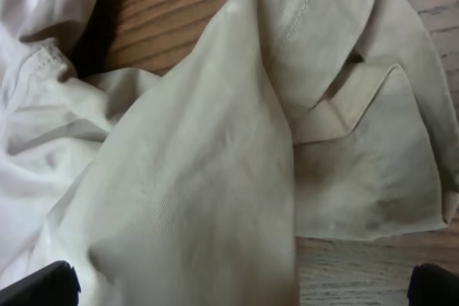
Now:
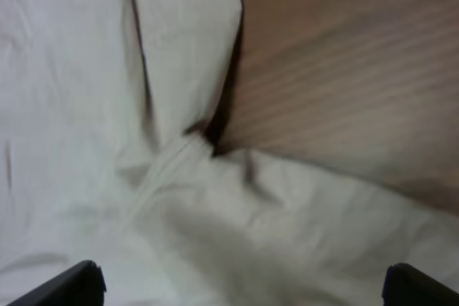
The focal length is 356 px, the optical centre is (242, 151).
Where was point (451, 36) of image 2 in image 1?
out of view
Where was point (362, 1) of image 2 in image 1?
out of view
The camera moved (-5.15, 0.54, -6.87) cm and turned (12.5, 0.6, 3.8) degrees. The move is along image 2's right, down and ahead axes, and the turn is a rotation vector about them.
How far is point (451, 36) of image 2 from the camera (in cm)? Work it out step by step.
Same point in image 1: out of view, so can't triangulate
Depth by eye ≈ 23.4 cm
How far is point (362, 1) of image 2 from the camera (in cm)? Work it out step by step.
Same point in image 1: out of view, so can't triangulate
Depth by eye ≈ 25.7 cm
